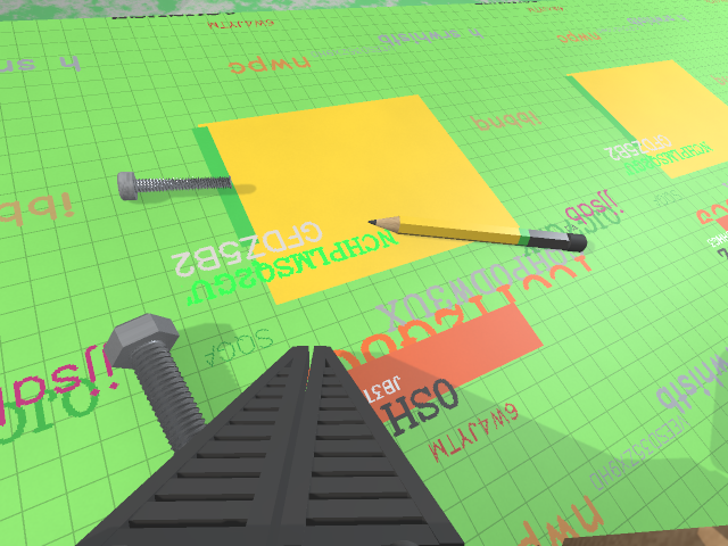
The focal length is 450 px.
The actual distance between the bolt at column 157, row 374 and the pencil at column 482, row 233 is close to 12 centimetres.
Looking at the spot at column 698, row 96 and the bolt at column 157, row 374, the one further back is the spot at column 698, row 96.
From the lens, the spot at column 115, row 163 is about 16 centimetres away.
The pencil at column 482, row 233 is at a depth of 17 centimetres.
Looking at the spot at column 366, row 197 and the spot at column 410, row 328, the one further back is the spot at column 366, row 197.
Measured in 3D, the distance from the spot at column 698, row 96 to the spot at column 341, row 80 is 24 centimetres.
